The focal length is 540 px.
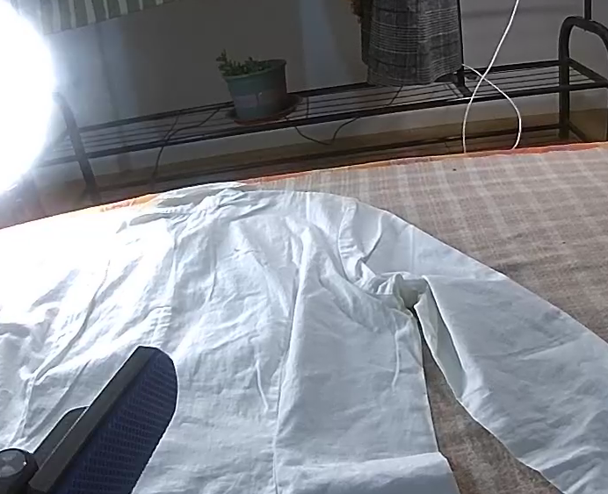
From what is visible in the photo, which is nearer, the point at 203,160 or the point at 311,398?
the point at 311,398

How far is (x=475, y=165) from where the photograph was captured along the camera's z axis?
676mm

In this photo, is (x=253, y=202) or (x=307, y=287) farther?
(x=253, y=202)

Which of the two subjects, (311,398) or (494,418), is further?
(311,398)

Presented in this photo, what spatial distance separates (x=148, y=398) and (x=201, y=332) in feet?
1.240

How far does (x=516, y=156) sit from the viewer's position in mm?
682

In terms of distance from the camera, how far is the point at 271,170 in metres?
1.521

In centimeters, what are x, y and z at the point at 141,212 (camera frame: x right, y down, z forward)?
(-21.1, -4.1, 68.2)

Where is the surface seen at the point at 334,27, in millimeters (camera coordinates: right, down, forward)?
(80, -667, 1563)

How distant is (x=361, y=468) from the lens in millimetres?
316

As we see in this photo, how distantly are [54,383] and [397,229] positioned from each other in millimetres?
367

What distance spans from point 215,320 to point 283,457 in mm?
174

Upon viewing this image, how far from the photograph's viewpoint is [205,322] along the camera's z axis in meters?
0.487

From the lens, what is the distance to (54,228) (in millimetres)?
742

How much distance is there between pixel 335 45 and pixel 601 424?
1488 millimetres

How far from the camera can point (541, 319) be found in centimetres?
39.0

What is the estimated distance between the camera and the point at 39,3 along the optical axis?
115.3 centimetres

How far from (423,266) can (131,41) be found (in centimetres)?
144.7

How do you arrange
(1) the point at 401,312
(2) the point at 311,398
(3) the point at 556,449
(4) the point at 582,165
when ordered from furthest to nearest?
(4) the point at 582,165 > (1) the point at 401,312 > (2) the point at 311,398 > (3) the point at 556,449

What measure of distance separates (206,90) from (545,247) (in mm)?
1382

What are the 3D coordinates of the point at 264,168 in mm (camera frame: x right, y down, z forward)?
(-115, -219, 1534)

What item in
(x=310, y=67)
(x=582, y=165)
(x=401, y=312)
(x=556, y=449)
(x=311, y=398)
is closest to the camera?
(x=556, y=449)

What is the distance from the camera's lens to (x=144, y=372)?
103 millimetres
